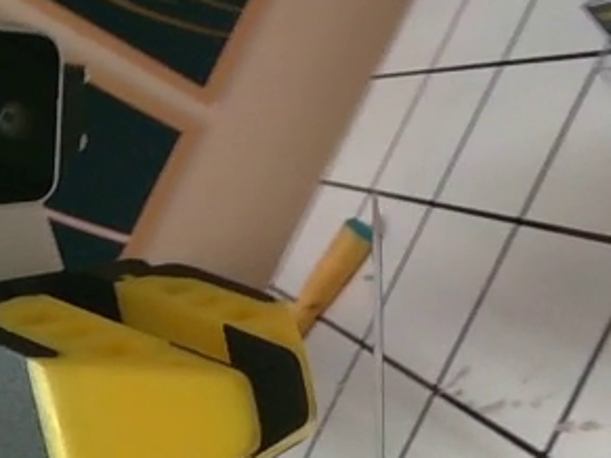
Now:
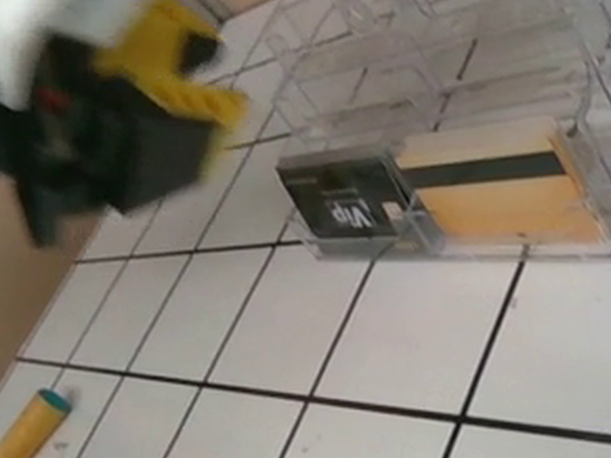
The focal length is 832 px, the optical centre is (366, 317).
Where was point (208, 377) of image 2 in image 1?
[526, 212]
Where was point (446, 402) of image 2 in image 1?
out of view
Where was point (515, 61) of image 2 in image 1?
out of view
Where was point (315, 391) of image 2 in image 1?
out of view
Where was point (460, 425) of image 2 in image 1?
out of view
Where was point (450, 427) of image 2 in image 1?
out of view
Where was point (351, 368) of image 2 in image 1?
out of view
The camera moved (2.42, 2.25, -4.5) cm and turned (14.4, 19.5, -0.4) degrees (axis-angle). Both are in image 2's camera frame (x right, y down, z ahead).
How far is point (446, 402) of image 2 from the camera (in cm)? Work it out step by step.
In image 1: out of view, so can't triangulate
Depth ≈ 35.1 cm
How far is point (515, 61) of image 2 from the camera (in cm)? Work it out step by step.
In image 1: out of view, so can't triangulate
Depth ≈ 45.6 cm
